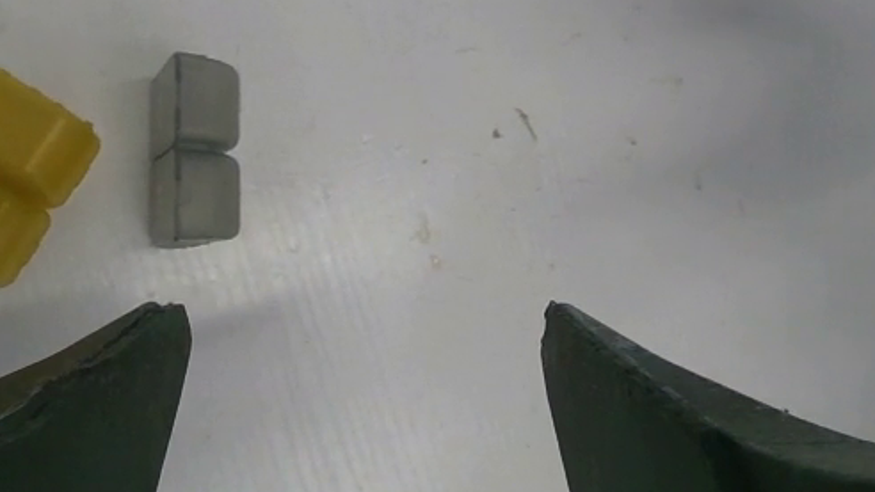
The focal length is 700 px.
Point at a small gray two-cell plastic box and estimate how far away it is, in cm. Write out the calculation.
Position in the image: (194, 93)
Edges: (194, 55), (194, 244)
Apparent size = 244 − 55 = 189 px
True size ≈ 5.6 cm
Depth = focal length × true size / apparent size = 700 × 5.6 / 189 = 20.7 cm
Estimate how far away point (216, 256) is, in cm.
24.4
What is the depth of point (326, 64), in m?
0.26
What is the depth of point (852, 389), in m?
0.36
